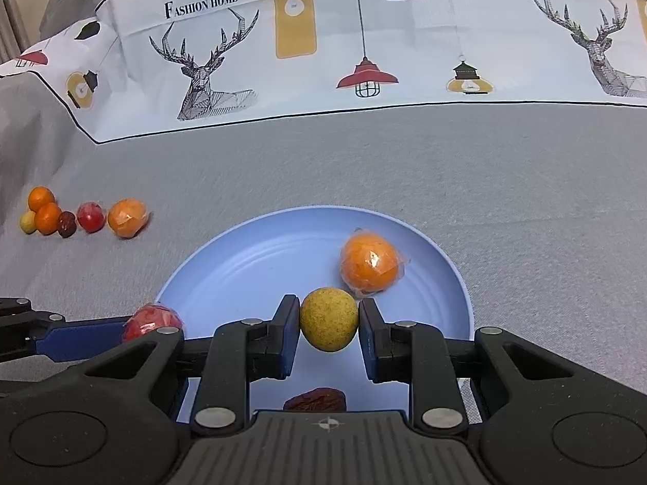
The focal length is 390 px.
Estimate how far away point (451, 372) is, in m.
0.075
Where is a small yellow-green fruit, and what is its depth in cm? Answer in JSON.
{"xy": [28, 220], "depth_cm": 36.4}
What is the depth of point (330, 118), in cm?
45.8
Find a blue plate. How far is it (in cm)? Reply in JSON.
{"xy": [274, 255], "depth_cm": 28.8}
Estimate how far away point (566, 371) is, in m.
0.068
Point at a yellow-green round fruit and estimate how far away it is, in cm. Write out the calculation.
Location: (328, 315)
Edges: (329, 287), (329, 351)
Size in pixels = 351 - 287 = 64 px
Physical size ≈ 2.3 cm
Distance = focal length · physical size / size in pixels = 390 · 2.3 / 64 = 14.0 cm
